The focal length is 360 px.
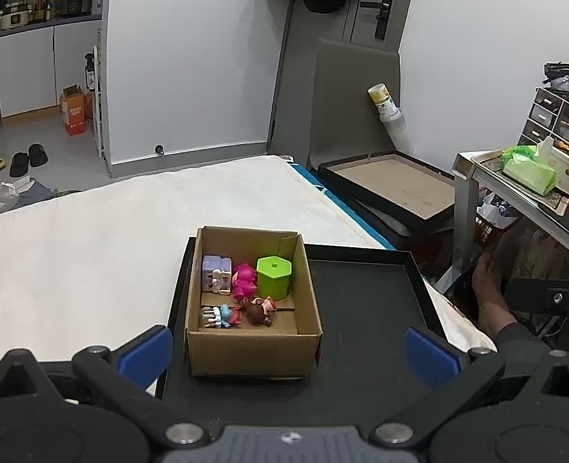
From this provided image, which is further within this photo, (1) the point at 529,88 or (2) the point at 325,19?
(2) the point at 325,19

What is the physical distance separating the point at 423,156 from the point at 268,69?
1.028 meters

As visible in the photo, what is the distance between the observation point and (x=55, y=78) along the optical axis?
209.6 cm

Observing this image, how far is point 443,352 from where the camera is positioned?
101 mm

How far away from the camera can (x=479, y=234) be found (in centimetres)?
80.5

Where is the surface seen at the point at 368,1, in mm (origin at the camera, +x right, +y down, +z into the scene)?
(332, -923, 1196)

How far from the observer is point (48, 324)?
1.468 feet

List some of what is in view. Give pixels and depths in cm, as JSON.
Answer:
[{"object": "black tray", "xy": [365, 307], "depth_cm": 57.2}, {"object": "white bed", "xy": [77, 248], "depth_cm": 59.1}, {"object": "small cardboard box", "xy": [252, 348], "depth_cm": 38.1}, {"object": "green hexagonal pot", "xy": [273, 277], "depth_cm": 51.5}, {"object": "lilac cube toy", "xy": [215, 275], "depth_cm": 52.0}, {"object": "black-framed board", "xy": [394, 186], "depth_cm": 99.8}]

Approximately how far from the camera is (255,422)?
388 mm

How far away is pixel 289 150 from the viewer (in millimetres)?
1901

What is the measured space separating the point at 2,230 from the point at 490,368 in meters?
0.834

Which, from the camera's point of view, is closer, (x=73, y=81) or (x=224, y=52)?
(x=224, y=52)

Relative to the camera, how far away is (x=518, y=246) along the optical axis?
82.5cm

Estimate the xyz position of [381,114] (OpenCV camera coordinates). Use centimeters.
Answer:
(32.5, -39.3, 113.4)

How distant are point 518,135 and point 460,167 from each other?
470 millimetres

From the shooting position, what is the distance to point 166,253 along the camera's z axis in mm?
619

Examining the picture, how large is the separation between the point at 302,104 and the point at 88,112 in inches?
57.48

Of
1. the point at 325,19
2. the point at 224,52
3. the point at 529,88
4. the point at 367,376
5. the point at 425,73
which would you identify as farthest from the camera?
the point at 224,52
